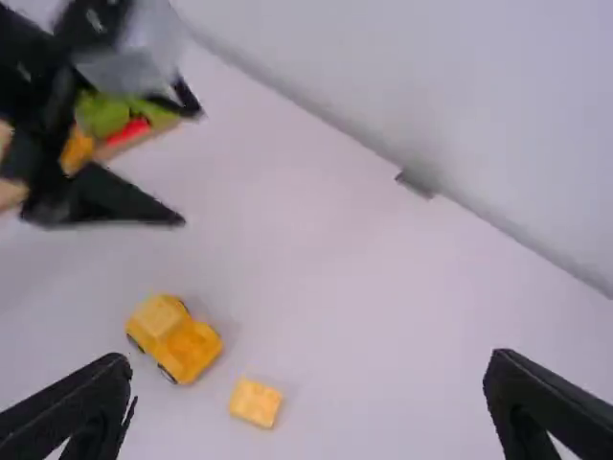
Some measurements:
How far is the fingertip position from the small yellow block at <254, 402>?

Looks like 284 millimeters.

